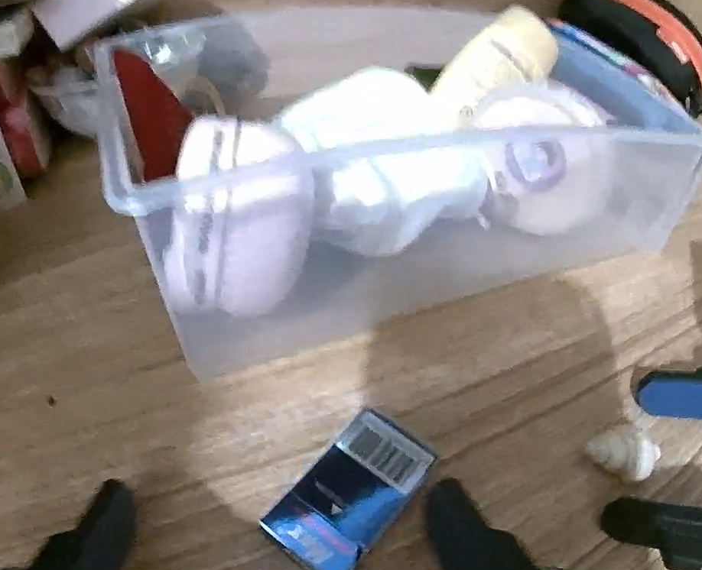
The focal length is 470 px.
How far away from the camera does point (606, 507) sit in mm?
115

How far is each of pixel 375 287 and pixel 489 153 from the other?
54mm

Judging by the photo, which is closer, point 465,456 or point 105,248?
point 465,456

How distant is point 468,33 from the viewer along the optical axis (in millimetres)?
261

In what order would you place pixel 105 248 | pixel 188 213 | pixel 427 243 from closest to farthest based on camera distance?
1. pixel 188 213
2. pixel 427 243
3. pixel 105 248

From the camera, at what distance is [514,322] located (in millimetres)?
171

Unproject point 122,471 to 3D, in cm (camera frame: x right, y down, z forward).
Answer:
(-6.4, 5.2, 11.3)

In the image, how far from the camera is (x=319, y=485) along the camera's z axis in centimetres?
11.1

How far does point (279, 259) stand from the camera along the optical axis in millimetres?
118

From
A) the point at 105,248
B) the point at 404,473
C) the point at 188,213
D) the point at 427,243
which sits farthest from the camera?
the point at 105,248

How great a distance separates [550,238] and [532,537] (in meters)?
0.11

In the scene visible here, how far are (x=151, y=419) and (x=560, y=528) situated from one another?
128mm

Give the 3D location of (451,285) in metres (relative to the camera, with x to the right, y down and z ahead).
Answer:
(0.036, -0.001, 0.166)

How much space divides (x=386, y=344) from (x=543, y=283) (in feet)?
0.27

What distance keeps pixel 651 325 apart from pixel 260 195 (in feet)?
0.59

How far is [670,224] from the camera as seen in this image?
8.31 inches

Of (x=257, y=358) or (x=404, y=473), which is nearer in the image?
(x=404, y=473)

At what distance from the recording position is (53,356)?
13.9 centimetres

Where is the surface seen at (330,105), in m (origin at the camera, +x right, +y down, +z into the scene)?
(-0.005, -0.063, 0.155)

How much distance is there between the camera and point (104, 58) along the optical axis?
16.0 centimetres

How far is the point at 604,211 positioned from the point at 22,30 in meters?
0.27

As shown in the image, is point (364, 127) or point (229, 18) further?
point (229, 18)

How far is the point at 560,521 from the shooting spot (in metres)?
0.12
